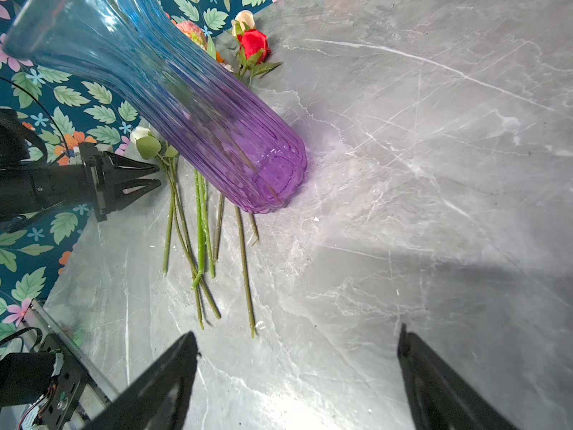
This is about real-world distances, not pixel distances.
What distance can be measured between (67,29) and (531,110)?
31.2 centimetres

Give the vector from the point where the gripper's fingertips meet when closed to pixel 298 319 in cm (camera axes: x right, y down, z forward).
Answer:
(0.9, 4.1, 12.5)

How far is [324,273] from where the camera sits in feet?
0.734

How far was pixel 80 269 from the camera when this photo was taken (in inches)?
21.29

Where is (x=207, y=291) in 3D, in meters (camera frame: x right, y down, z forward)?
(-0.094, 0.087, 0.297)

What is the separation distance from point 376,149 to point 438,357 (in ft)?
0.664

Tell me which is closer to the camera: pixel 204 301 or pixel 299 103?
pixel 204 301

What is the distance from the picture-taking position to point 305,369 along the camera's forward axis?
0.665 ft

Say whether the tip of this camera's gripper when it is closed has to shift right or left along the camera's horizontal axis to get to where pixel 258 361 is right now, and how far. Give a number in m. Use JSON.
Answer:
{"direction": "left", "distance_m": 0.028}

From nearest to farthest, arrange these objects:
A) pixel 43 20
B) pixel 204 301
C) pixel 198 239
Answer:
pixel 43 20, pixel 204 301, pixel 198 239

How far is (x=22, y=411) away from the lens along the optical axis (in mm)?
385

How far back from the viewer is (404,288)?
0.597 feet

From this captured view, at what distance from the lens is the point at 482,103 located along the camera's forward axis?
0.198 metres

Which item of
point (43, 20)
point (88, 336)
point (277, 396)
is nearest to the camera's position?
point (43, 20)

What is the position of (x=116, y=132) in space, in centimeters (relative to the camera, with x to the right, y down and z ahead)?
(-50.9, -23.5, 74.2)

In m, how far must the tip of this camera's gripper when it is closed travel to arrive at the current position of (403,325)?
0.117

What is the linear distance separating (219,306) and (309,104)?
266mm

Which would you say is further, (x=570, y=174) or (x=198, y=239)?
(x=198, y=239)

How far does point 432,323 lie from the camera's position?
165 mm

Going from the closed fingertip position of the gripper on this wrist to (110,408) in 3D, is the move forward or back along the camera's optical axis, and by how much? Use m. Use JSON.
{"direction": "back", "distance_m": 0.031}

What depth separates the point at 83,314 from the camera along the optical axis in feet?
1.494

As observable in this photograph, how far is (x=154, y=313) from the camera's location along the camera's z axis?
342 millimetres

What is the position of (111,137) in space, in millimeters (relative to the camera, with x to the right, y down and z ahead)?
(-517, -218, 730)

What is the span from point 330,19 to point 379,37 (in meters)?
0.119

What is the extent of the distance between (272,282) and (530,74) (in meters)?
0.284

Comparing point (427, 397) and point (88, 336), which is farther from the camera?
point (88, 336)
